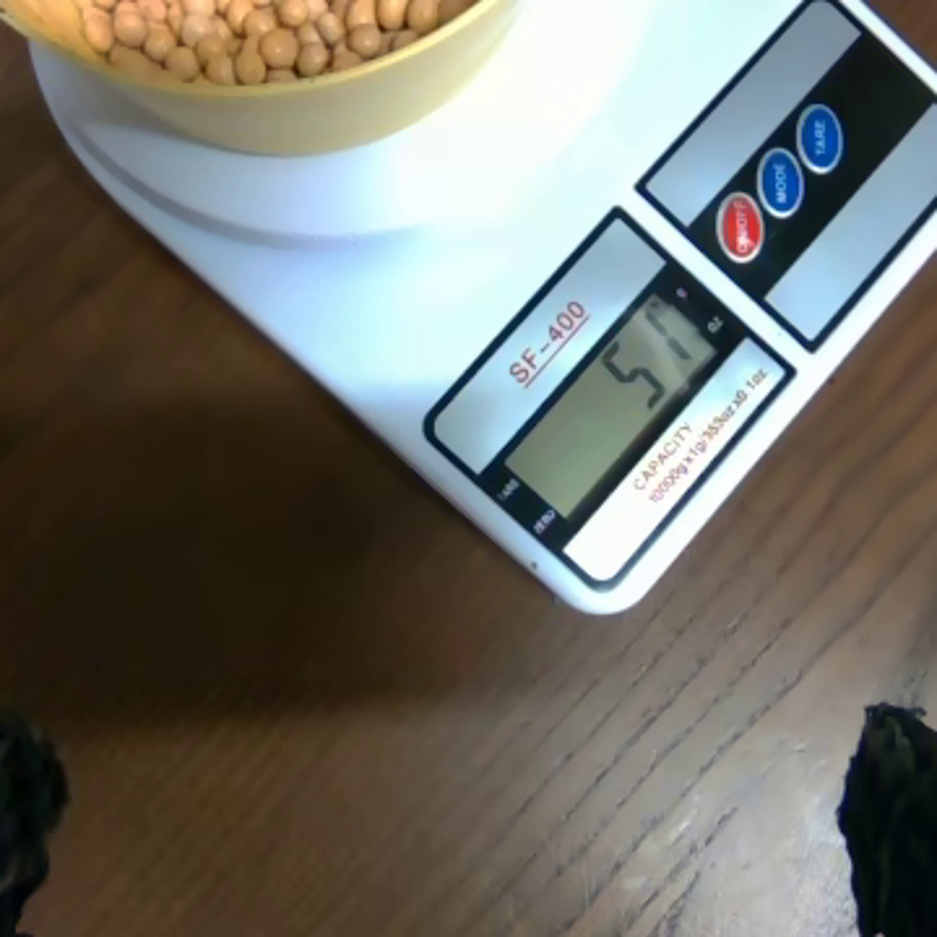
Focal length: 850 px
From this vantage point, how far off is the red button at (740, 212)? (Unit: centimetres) 18.8 cm.
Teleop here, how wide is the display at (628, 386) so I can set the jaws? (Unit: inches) 0.7 in.
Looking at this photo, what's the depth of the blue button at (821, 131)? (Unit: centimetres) 19.1 cm.
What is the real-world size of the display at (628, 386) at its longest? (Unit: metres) 0.051 m.
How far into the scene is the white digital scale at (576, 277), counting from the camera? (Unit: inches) 7.2 in.
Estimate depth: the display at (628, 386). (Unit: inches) 7.1 in.
